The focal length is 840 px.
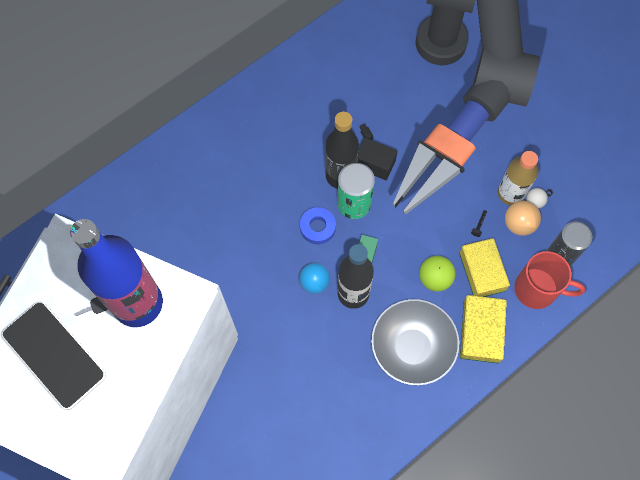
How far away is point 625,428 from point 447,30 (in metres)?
1.247

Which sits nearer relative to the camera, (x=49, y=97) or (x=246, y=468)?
(x=246, y=468)

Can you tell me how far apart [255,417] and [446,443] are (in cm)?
91.6

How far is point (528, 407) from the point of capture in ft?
7.521

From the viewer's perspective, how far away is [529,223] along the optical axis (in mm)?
1561

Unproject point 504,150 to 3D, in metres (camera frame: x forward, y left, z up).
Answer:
(1.678, -0.368, 0.179)

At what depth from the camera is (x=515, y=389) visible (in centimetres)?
230.9

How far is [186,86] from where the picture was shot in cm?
263.6

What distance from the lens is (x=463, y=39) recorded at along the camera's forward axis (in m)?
1.725

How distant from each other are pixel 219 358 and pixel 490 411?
107.9 cm

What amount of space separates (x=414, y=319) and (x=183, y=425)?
45.8cm

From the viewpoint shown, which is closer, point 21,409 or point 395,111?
point 21,409

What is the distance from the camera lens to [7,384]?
1207mm

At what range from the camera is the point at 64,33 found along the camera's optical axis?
270.4 cm

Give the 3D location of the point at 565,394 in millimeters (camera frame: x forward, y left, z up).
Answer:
(2304, -673, -423)

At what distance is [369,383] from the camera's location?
1.519m

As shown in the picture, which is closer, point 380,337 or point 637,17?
point 380,337
